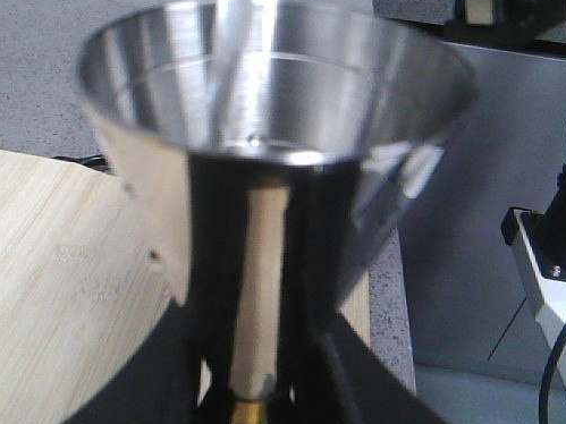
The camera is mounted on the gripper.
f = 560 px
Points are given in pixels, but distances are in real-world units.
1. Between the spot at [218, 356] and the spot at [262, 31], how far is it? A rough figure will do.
Roughly 69 millimetres.
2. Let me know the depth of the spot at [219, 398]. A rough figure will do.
Roughly 95 millimetres.
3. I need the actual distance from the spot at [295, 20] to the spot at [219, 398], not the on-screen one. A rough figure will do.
Roughly 75 millimetres.
